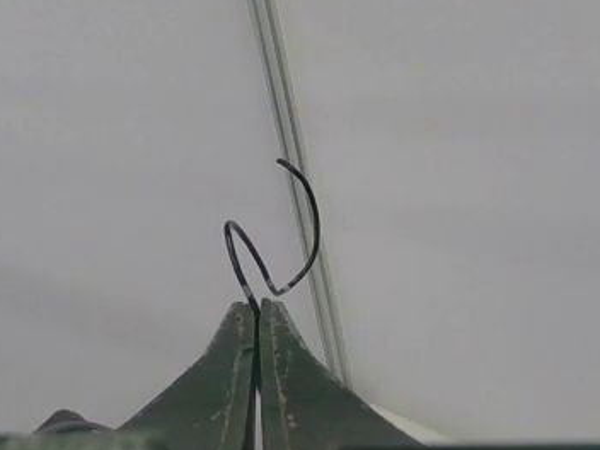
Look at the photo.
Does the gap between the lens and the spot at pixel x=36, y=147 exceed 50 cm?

yes

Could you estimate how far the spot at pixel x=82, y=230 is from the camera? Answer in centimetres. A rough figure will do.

89 cm

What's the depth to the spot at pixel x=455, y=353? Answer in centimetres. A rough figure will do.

102 cm

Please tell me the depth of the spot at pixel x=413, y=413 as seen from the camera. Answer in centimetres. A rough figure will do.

115 cm

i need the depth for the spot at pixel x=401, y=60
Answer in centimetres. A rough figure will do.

89 cm

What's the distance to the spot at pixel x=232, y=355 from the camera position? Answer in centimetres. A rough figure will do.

11 cm

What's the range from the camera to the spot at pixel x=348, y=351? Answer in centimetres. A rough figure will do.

122 cm

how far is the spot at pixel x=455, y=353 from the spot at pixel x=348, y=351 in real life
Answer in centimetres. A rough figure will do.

25 cm

